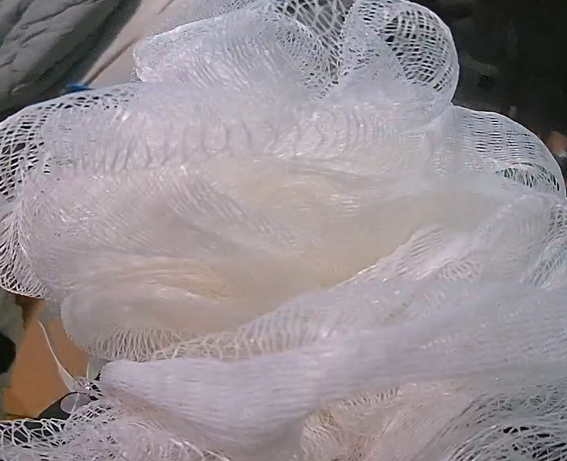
Q1. In this picture, how far from the camera is the spot at (457, 7)?
a: 49.6 in b: 97.5 in
A1. a: 49.6 in

Q2. Which one is closer to the lens, the spot at (21, 68) or the spot at (509, 52), in this image?
a: the spot at (21, 68) b: the spot at (509, 52)
A2. a: the spot at (21, 68)

Q3. which is nearer, the spot at (522, 0) or the spot at (84, 15)
a: the spot at (522, 0) b: the spot at (84, 15)
A3. a: the spot at (522, 0)

Q4. The spot at (539, 64) or the spot at (135, 28): which one is nearer the camera?
a: the spot at (539, 64) b: the spot at (135, 28)
A4. a: the spot at (539, 64)

Q5. Kindly provide the distance between the spot at (84, 15) and the spot at (539, 64).
a: 11.0 in b: 44.9 in c: 17.6 in d: 28.1 in
A5. b: 44.9 in

